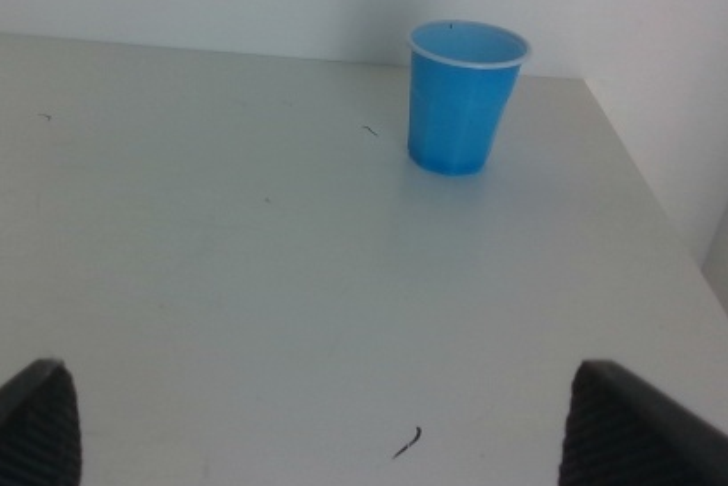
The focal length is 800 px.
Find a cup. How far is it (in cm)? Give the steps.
Position in the image: (463, 98)
Endpoints: (466, 175), (470, 22)
Apparent size = sqrt((470 - 466)^2 + (175 - 22)^2) = 153 px
Actual size ≈ 9.3 cm
Depth = focal length * actual size / apparent size = 800 * 9.3 / 153 = 48.6 cm
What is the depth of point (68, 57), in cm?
62.0
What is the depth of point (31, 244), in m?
0.41
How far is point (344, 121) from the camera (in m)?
0.55
